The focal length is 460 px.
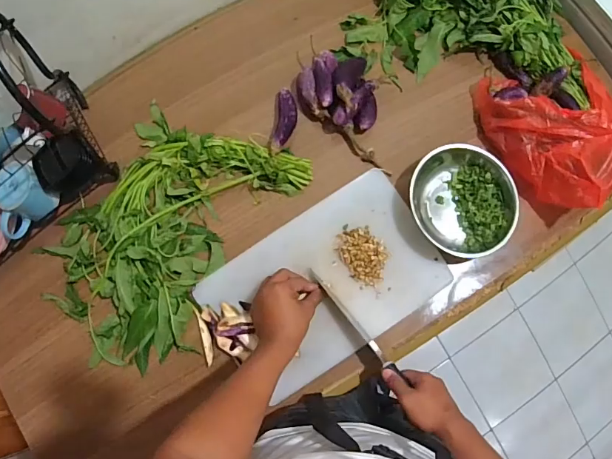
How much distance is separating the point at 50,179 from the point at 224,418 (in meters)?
0.48

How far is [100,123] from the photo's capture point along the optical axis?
2.542ft

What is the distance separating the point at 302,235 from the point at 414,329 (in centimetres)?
23.7

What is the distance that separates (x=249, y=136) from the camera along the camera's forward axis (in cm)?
73.6

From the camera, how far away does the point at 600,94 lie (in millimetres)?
678

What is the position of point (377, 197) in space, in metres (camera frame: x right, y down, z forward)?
(0.118, -0.053, 0.742)

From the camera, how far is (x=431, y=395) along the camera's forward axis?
57.2 centimetres

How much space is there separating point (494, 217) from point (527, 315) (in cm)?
88.1

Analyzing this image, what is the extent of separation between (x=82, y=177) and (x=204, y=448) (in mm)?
497

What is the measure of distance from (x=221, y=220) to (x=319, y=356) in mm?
270

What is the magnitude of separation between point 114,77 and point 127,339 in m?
0.49

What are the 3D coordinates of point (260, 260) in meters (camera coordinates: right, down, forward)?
(-0.072, 0.049, 0.720)

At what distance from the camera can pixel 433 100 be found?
77.4 cm

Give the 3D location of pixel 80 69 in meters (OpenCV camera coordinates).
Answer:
(-0.437, -0.327, 0.777)

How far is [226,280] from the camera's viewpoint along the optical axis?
70.8 centimetres

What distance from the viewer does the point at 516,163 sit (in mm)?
722

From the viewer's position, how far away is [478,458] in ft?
1.53

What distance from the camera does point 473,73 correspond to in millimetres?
788
